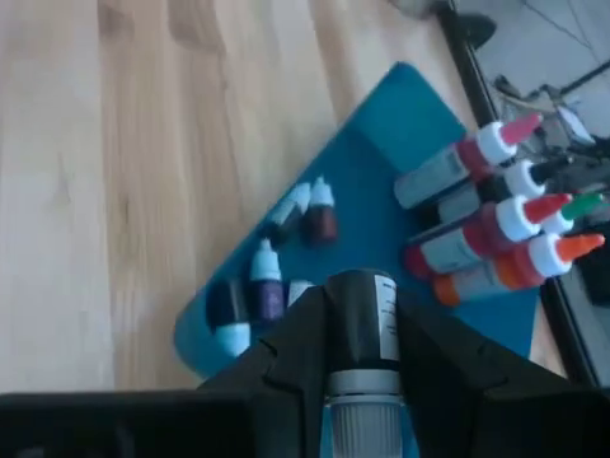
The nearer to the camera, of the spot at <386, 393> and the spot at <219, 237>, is the spot at <386, 393>.
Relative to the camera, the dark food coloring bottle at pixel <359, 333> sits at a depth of 0.090 m.
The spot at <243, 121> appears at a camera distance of 0.284 m.
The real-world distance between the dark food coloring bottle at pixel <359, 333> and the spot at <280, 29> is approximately 0.315 m.
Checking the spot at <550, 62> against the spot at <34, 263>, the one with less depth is the spot at <34, 263>.
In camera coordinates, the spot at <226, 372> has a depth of 0.065 m.
